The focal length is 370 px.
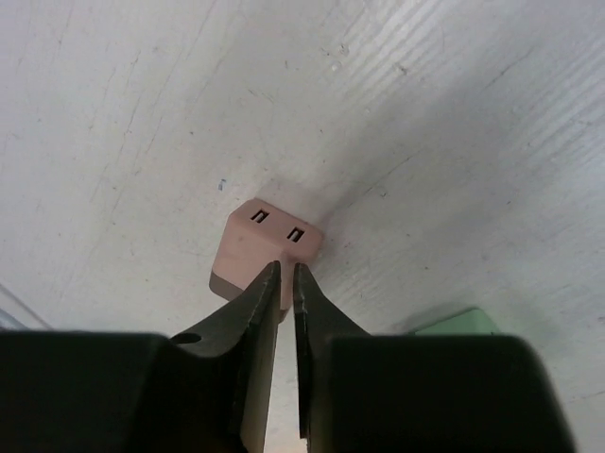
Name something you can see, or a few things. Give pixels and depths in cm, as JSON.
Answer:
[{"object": "plug", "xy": [266, 241], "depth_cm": 15.6}]

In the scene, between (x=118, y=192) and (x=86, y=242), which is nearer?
(x=118, y=192)

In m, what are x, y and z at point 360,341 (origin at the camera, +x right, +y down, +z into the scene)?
(0.006, 0.012, 0.040)

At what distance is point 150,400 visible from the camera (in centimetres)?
4.4

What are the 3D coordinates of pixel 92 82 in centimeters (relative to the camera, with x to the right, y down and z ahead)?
(-10.3, -7.3, 18.0)

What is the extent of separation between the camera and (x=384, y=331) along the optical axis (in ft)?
0.61

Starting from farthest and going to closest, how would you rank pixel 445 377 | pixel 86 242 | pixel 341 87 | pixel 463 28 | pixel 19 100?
pixel 86 242, pixel 19 100, pixel 341 87, pixel 463 28, pixel 445 377

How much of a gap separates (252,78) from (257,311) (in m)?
0.10

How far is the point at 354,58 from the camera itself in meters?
0.13

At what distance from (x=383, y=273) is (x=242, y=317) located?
9.2 cm

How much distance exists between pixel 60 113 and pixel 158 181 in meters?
0.07

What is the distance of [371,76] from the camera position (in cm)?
13.4

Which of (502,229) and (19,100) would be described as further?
(19,100)

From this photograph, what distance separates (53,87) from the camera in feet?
0.62

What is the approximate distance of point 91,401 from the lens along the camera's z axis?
1.32 inches

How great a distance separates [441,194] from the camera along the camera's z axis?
0.14 metres

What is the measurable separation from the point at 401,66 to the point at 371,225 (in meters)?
0.06

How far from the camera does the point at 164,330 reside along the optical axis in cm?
25.3
